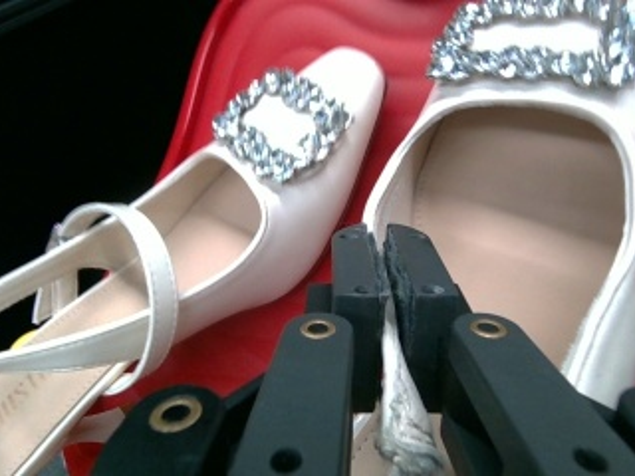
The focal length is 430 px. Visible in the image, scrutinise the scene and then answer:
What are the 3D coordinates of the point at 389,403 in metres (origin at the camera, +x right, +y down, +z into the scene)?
(0.014, 0.031, 0.080)

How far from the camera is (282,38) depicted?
0.752 feet

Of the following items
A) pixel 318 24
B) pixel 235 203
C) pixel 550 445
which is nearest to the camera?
pixel 550 445

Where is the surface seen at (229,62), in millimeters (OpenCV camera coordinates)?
(-50, -100, 249)

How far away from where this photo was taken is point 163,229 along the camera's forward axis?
0.204 m

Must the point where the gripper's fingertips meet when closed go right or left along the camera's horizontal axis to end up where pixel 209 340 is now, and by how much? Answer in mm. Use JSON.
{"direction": "left", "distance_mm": 69}

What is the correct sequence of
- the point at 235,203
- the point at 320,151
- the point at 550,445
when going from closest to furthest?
the point at 550,445 → the point at 320,151 → the point at 235,203

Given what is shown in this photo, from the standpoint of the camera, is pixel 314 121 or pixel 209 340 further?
pixel 209 340

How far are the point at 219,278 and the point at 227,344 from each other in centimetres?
6.9

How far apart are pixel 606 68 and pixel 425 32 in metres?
0.100

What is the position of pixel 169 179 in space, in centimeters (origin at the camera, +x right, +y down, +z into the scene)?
(-6.5, -2.6, 19.5)

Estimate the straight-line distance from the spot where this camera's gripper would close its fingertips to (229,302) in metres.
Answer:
0.075

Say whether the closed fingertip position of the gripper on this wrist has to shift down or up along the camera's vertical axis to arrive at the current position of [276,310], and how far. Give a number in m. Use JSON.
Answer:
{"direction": "down", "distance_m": 0.025}

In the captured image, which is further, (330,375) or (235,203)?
(235,203)

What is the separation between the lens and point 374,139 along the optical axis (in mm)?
192

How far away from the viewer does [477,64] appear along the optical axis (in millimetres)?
126

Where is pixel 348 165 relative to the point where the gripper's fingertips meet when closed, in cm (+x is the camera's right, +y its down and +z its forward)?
(-0.3, -3.6, 5.4)

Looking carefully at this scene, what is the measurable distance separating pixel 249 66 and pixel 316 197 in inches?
4.61

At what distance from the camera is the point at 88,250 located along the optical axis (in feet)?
0.600

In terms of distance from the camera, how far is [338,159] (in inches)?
6.37

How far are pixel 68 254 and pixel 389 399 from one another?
15.1 cm

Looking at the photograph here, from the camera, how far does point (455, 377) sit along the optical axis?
0.072m

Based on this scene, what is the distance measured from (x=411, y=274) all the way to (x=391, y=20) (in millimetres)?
155

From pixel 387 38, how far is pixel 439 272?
0.148 metres

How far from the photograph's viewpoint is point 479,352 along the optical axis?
0.065m

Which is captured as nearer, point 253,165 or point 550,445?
point 550,445

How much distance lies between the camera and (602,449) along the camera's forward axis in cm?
4.7
